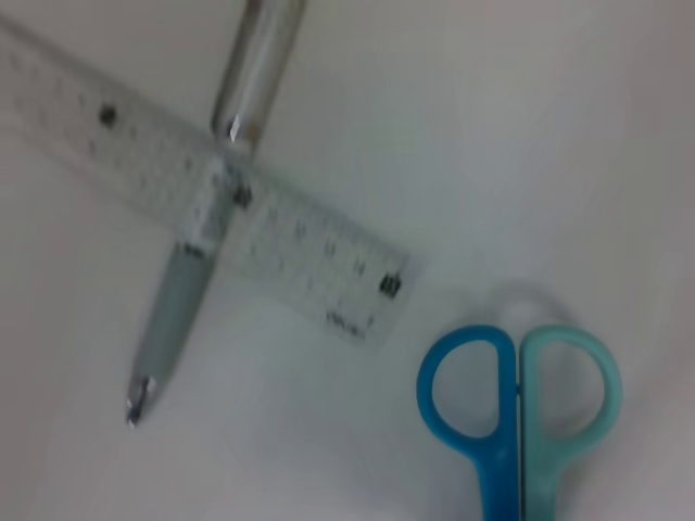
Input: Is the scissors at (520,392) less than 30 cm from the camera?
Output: Yes
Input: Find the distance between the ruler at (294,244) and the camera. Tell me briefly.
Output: Around 19.1 cm.
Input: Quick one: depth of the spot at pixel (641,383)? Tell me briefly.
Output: Somewhere near 18.7 cm.
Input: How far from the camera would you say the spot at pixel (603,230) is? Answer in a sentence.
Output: It's 18.8 cm away.
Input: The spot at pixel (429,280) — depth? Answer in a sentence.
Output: It's 19.4 cm away.
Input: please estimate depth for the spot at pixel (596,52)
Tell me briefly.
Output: Approximately 18.8 cm.
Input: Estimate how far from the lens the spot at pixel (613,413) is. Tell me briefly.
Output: Roughly 18.5 cm.
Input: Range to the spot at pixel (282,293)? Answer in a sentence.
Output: That's 19.3 cm.
